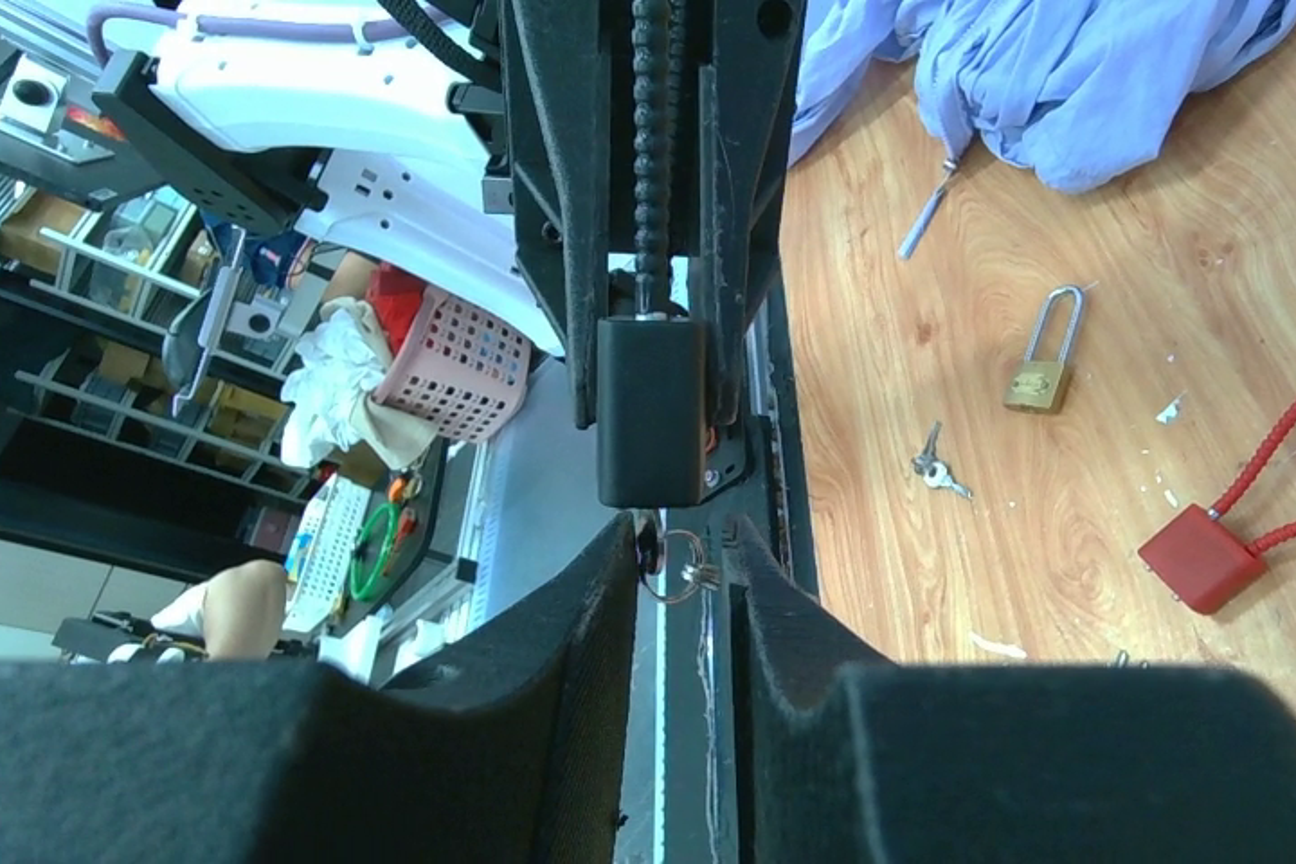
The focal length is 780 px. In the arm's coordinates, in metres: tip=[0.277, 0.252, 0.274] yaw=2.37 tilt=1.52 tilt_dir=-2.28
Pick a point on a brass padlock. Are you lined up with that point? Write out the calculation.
Brass padlock: at (1037, 391)
Going straight down, the gripper lands at: (1214, 754)
Error right in the picture ≈ -0.019 m
Error up in the picture ≈ 0.182 m
Picture right, in the arm's axes = (cos(yaw), sin(yaw)) = (cos(2.37), sin(2.37)) = (-0.717, 0.697)
Picture up, in the arm's axes = (-sin(yaw), cos(yaw)) = (-0.697, -0.717)
Move = error right × picture right + error up × picture up = -0.019 × (-0.717, 0.697) + 0.182 × (-0.697, -0.717) = (-0.113, -0.144) m
New position = tip + move = (0.277, 0.252) + (-0.113, -0.144) = (0.164, 0.108) m
Distance to move = √((-0.113)² + (-0.144)²) = 0.183 m
Lined up (within 0.02 m)? 0.183 ≥ 0.02, so no
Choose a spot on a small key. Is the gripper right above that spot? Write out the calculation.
Small key: at (936, 476)
Going straight down, the gripper lands at: (1214, 754)
Error right in the picture ≈ -0.094 m
Error up in the picture ≈ 0.170 m
Picture right, in the arm's axes = (cos(yaw), sin(yaw)) = (cos(2.37), sin(2.37)) = (-0.717, 0.697)
Picture up, in the arm's axes = (-sin(yaw), cos(yaw)) = (-0.697, -0.717)
Move = error right × picture right + error up × picture up = -0.094 × (-0.717, 0.697) + 0.170 × (-0.697, -0.717) = (-0.051, -0.187) m
New position = tip + move = (0.277, 0.252) + (-0.051, -0.187) = (0.226, 0.065) m
Distance to move = √((-0.051)² + (-0.187)²) = 0.194 m
Lined up (within 0.02 m)? 0.194 ≥ 0.02, so no
